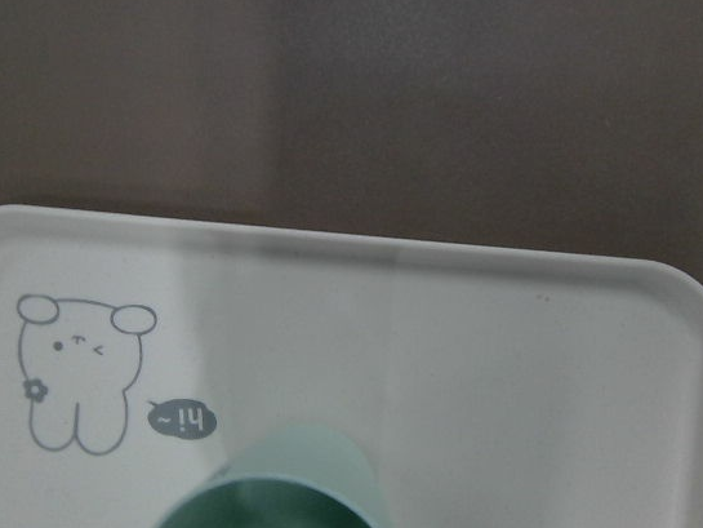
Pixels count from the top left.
| depth at the spot at <610, 435> | 24 cm |
| measured distance the spot at <621, 492> to the spot at <112, 3> | 29 cm |
| the spot at <588, 355>–the spot at <8, 403> distance | 24 cm |
